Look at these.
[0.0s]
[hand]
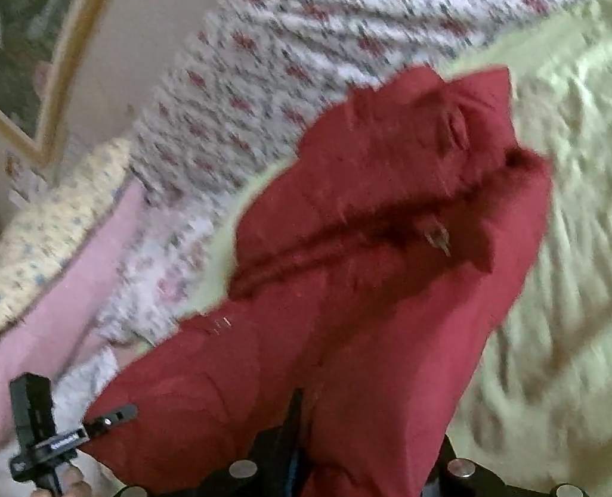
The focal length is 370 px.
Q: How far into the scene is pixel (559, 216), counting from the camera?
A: It's 0.234 metres away.
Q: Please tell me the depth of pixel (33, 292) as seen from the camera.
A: Around 0.660 metres.
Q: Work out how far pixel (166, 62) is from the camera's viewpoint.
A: About 0.958 metres.
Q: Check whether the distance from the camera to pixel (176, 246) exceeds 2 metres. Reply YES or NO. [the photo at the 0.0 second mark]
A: NO
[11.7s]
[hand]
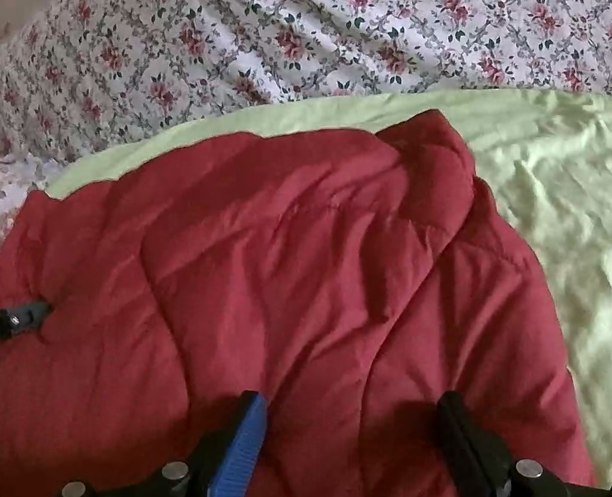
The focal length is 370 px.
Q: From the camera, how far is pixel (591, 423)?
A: 0.127 metres, roughly.
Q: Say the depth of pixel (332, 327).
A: That's 0.132 metres.
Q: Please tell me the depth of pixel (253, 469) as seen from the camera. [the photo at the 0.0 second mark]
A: Estimated at 0.074 metres.
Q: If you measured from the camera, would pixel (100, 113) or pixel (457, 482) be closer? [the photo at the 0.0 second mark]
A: Pixel (457, 482) is closer to the camera.
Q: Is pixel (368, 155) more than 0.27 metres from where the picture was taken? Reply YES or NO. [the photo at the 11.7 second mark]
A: NO
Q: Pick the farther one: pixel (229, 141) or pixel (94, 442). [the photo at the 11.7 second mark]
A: Pixel (229, 141) lies farther out.
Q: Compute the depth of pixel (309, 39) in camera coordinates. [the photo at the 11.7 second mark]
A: About 0.462 metres.
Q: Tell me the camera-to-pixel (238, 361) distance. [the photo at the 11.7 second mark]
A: Depth: 0.130 metres.
